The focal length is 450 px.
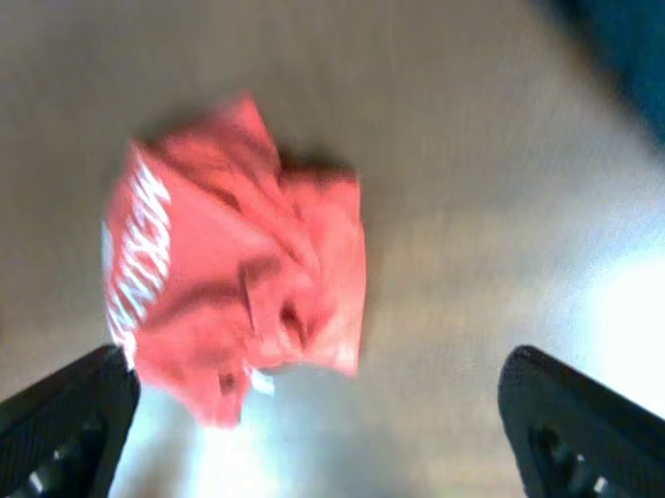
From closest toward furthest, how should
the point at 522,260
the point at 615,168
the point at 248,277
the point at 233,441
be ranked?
1. the point at 615,168
2. the point at 522,260
3. the point at 248,277
4. the point at 233,441

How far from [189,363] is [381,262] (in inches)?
7.82

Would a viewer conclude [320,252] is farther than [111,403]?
Yes

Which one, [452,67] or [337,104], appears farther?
[337,104]

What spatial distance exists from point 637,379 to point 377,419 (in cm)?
21.6

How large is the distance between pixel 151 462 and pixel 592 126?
57.3 centimetres

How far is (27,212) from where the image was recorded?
49.1 centimetres

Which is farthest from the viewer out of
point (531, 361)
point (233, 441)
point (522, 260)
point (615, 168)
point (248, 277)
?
point (233, 441)

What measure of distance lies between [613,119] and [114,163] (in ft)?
1.408

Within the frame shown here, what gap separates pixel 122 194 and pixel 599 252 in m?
0.388

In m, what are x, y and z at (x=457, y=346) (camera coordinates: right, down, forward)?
(0.106, 0.083, 0.387)

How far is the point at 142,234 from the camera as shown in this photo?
0.378m

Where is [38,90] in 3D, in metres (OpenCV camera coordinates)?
(-0.300, -0.162, 0.443)

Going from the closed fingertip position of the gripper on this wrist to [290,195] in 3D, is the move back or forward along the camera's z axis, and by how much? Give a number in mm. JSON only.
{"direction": "forward", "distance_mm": 252}

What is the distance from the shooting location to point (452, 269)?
37.1 centimetres

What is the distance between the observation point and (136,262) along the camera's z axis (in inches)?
15.19

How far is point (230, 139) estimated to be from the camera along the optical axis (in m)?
0.375

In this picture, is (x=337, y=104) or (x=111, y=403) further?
(x=337, y=104)

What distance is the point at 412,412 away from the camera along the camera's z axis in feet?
1.368

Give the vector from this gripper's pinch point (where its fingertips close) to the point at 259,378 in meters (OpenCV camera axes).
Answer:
(-0.071, 0.097, 0.361)

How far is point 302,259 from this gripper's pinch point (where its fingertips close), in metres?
0.272

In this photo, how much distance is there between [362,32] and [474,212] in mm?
163

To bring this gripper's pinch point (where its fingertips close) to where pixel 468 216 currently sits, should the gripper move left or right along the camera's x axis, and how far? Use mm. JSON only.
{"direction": "right", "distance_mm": 110}

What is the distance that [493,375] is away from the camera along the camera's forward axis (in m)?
0.385

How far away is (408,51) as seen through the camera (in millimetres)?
338

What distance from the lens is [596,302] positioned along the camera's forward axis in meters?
0.347

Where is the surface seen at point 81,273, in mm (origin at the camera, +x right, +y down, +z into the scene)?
(-281, 27, 490)
